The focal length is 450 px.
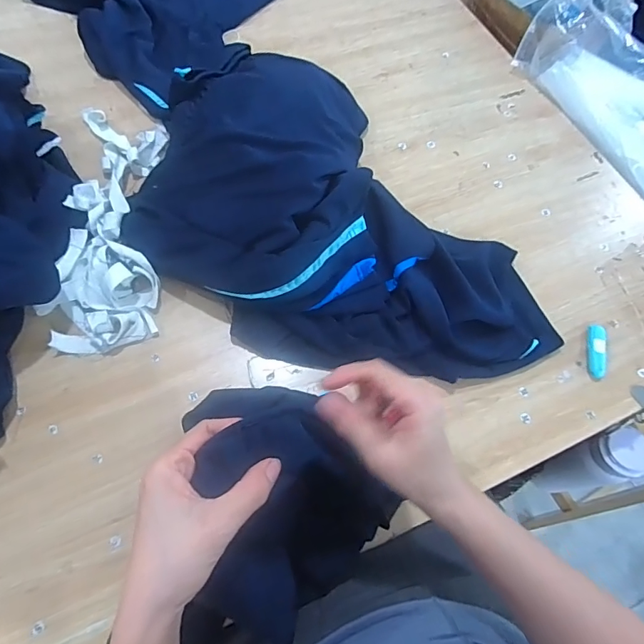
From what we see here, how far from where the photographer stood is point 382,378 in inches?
12.42

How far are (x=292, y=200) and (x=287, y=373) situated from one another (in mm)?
199

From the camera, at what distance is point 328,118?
1.946 feet

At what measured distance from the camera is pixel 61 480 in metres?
0.47

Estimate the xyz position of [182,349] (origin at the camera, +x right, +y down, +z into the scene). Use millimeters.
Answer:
(-170, 30, 540)

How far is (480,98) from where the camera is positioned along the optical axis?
73.3 cm

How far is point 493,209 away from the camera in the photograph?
2.116ft

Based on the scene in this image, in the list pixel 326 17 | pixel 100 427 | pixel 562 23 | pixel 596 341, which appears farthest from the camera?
pixel 326 17

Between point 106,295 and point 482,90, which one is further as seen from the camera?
point 482,90

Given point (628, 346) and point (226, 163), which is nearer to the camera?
point (226, 163)

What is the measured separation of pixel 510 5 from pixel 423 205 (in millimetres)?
418

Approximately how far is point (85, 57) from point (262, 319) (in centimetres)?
55.5

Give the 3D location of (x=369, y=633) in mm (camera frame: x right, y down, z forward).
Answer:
(36, 239, 362)

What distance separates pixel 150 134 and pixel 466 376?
1.798 ft

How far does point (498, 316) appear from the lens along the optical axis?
0.54m

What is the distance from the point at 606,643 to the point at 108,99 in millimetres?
844

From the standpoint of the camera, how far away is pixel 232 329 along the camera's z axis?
548 millimetres

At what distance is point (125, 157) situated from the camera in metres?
0.62

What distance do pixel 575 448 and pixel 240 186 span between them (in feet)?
1.90

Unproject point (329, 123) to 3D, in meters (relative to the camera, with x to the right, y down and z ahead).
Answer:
(0.009, -0.268, 0.592)

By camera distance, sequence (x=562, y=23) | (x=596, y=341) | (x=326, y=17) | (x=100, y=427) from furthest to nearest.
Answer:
1. (x=326, y=17)
2. (x=562, y=23)
3. (x=596, y=341)
4. (x=100, y=427)

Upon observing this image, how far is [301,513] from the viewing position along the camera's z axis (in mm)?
370
